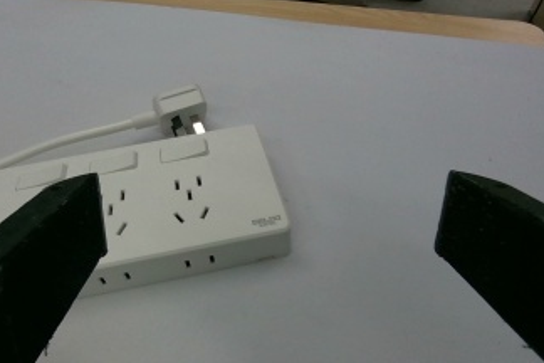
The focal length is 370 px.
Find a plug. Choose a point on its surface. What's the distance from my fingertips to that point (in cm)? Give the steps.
Where the fingertips would meet: at (266, 182), depth ~ 11.2 cm
Plug: at (180, 105), depth ~ 25.2 cm
Forward = object depth - fingertip depth = 25.2 - 11.2 = 14.0 cm
Right of the fingertips ~ -4.8 cm
Down from the fingertips ~ -4.5 cm
Straight-line distance = sqrt(forward**2 + right**2 + down**2) = sqrt(14.0**2 + (-4.8)**2 + (-4.5)**2) = 15.5 cm
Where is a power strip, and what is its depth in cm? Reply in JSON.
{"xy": [195, 210], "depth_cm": 19.6}
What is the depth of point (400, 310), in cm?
17.5
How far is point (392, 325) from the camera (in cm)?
17.1
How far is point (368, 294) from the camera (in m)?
0.182
